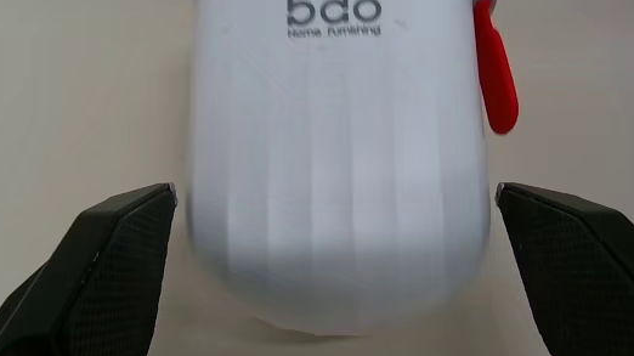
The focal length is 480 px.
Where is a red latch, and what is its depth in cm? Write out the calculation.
Pixel: (502, 101)
Edge pixels: (479, 2), (508, 131)
Size in pixels = √((508 - 479)² + (131 - 2)²) = 132 px
Real size ≈ 3.1 cm
Distance = focal length · real size / size in pixels = 480 · 3.1 / 132 = 11.3 cm
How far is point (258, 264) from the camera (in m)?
0.09
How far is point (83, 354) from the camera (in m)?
0.06
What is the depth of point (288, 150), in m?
0.09
